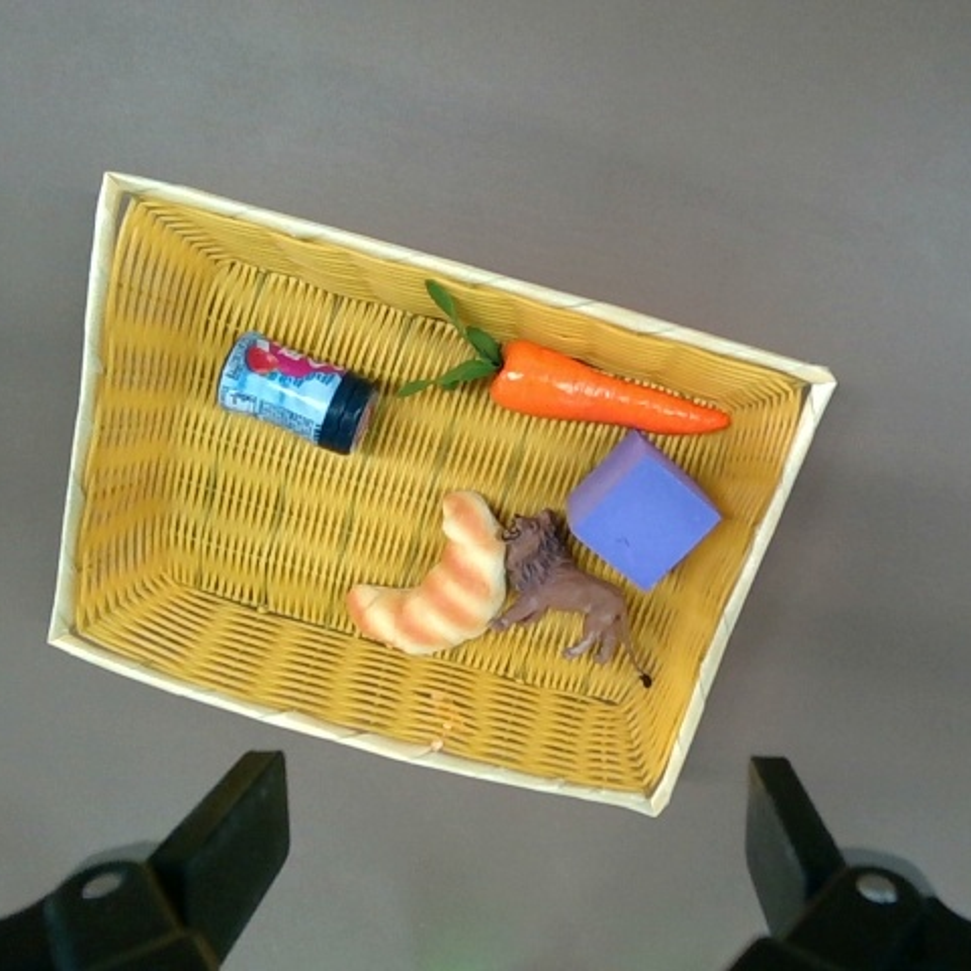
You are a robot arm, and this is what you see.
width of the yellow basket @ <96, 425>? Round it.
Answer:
15 inches
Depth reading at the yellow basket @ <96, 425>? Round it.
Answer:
17 inches
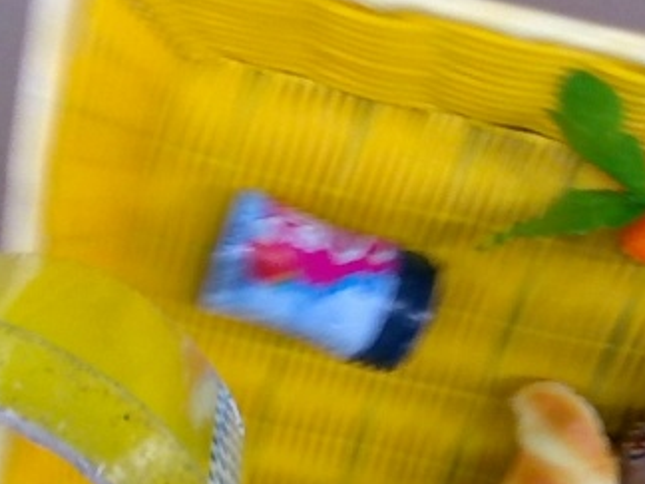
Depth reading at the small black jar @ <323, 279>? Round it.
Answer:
11 inches
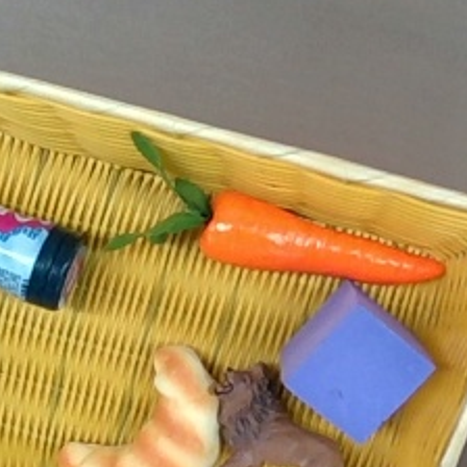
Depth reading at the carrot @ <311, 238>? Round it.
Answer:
18 inches
